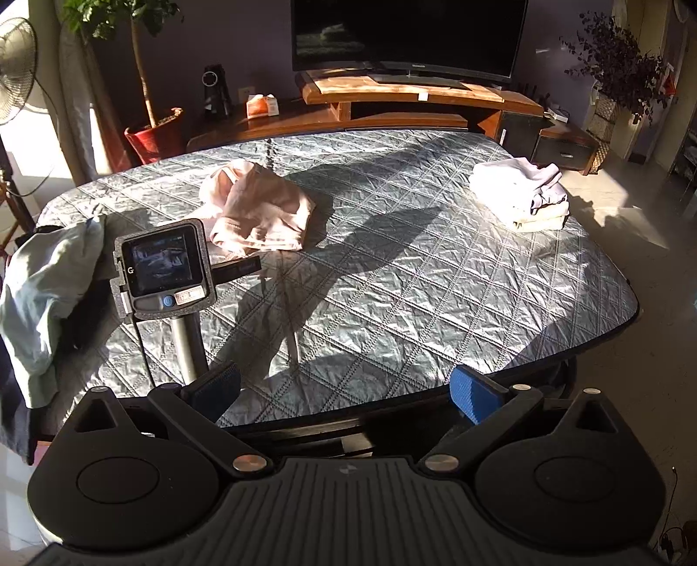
Operator: Which is at less depth: the surface at 355,537 or the TV at 404,34?
Robot: The surface at 355,537.
Operator: Compare the potted plant at 152,130 with the surface at 485,60: which one is closer to the camera?
Robot: The potted plant at 152,130 is closer to the camera.
Operator: Is the surface at 598,235 more than 79 centimetres from where the picture was taken? (yes/no)
Robot: Yes.
